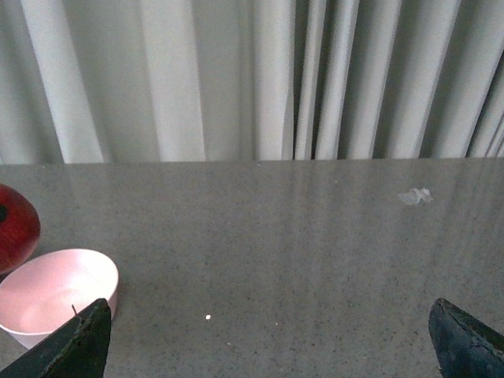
[INFO] the apple near (1, 229) L-R distance from jaws: Left: 7 in.
[INFO] fingertip approach offset of the apple near (1, 229): 6 in.
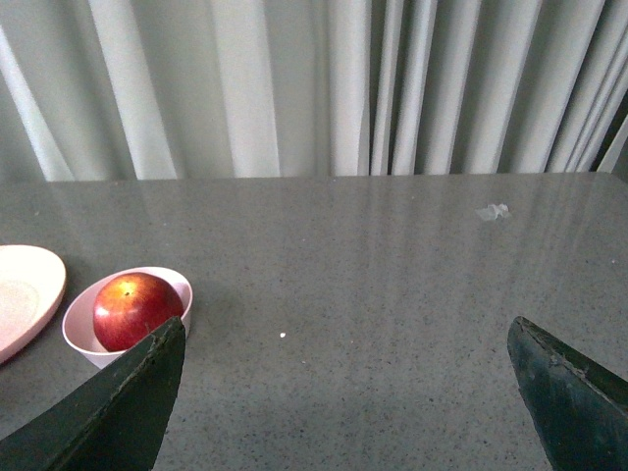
[INFO] the apple near (135, 309) L-R distance from jaws: Left: 6 in.
[INFO] fingertip approach offset of the apple near (135, 309): 7 in.
